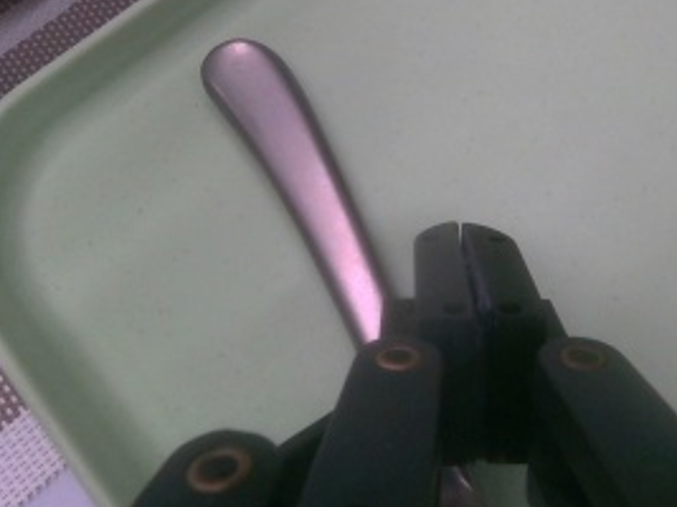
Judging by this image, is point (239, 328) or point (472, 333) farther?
point (239, 328)

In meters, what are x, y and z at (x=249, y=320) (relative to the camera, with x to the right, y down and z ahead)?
(-0.018, 0.014, 0.117)

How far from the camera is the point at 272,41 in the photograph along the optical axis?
0.435 ft

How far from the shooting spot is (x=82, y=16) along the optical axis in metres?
0.145

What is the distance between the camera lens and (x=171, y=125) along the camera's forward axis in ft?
0.427

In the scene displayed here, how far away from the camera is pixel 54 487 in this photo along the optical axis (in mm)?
117

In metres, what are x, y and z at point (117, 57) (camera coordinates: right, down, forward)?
(-0.050, -0.045, 0.130)

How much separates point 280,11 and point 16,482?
11.6 cm

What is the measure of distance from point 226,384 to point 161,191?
1.77 inches

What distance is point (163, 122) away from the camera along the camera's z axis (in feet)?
0.429

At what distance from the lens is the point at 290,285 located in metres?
0.118

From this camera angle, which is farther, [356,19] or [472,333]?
[356,19]

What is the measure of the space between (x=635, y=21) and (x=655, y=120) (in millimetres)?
27

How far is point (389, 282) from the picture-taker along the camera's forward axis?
11.0 centimetres

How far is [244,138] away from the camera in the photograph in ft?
0.415

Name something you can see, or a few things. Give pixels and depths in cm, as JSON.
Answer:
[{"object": "green tray", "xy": [652, 95], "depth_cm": 11.8}, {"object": "metal utensil handle", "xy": [305, 191], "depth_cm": 12.0}]

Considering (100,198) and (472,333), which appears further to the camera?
(100,198)

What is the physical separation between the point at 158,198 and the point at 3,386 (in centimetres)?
4.9
